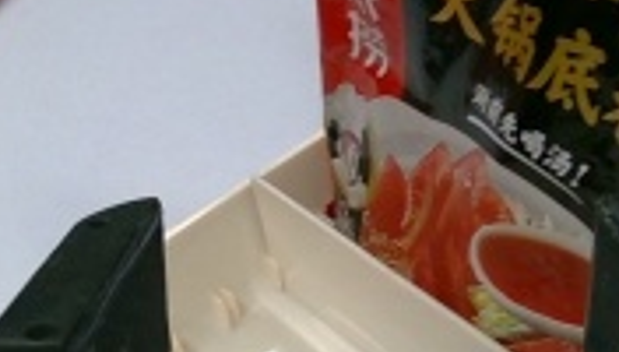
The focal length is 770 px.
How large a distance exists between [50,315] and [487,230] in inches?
5.47

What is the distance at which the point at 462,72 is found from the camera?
19.9cm

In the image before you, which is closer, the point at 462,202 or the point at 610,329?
the point at 610,329

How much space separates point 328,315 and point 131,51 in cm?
22.2

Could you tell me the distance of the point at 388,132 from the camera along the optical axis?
9.17 inches

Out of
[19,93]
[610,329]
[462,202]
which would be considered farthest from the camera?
[19,93]

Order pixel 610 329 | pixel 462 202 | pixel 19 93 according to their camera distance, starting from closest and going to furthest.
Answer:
pixel 610 329 → pixel 462 202 → pixel 19 93

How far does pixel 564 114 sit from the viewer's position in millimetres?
167

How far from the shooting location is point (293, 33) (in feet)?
1.39

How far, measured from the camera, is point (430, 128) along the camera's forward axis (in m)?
0.21

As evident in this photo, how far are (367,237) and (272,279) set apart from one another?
0.155 ft

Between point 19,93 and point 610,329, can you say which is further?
point 19,93

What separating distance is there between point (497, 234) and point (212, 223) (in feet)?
0.34

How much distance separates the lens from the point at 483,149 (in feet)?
0.62

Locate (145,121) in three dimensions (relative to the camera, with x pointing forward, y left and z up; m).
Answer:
(0.378, 0.080, 0.027)

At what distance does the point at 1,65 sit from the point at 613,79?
0.36 metres

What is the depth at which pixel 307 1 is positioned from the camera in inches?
17.53

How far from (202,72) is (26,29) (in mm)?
121

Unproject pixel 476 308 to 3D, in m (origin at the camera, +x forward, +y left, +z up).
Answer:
(0.202, -0.044, -0.035)

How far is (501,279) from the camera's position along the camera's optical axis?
192 mm

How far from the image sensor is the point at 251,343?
0.27 metres

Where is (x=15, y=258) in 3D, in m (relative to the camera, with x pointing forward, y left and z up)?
(0.318, 0.122, -0.034)
